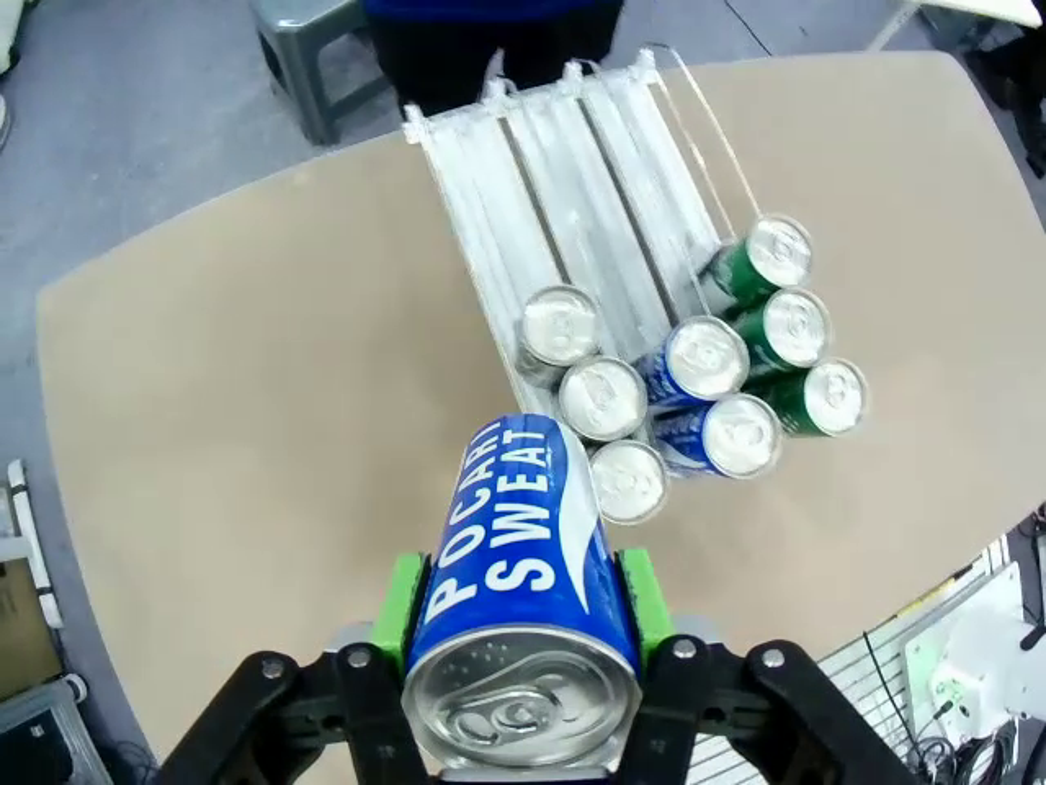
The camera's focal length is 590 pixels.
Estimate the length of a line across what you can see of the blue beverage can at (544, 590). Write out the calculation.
Actual span ≈ 4.3 cm
Edges: (427, 590), (621, 590)
Span in pixels = 621 - 427 = 194 px
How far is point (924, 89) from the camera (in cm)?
54.6
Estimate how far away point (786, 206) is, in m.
0.51
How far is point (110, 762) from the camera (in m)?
1.16
